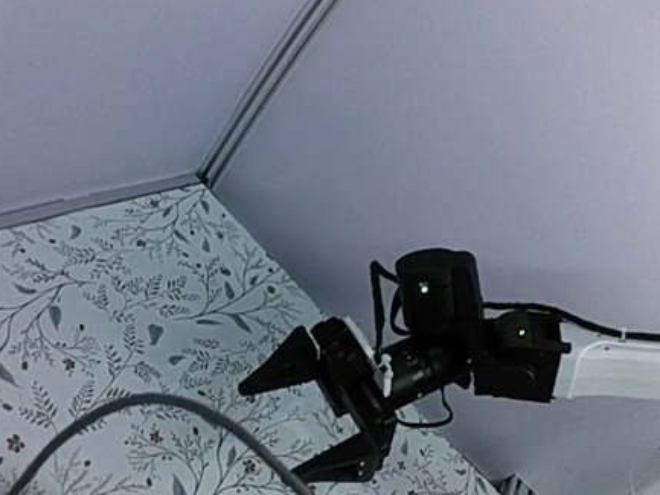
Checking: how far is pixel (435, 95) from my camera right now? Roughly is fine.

Approximately 27 inches

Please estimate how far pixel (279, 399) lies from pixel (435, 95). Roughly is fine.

Approximately 18 inches

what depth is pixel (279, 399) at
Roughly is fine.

Approximately 24 inches

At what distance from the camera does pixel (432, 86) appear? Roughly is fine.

Approximately 27 inches

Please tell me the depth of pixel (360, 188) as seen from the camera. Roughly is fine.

Approximately 31 inches

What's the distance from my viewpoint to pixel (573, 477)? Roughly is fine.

Approximately 29 inches

